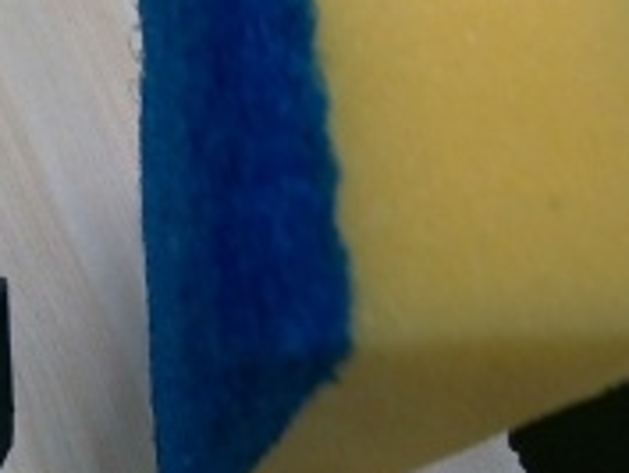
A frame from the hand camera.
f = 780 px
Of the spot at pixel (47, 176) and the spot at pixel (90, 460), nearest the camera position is the spot at pixel (90, 460).
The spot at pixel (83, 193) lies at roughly 6.4 inches from the camera.
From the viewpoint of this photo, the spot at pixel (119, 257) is 6.2 inches away.
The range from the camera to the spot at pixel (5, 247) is 6.1 inches.
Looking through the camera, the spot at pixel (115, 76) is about 6.9 inches away.
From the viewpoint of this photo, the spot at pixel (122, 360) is 5.9 inches away.
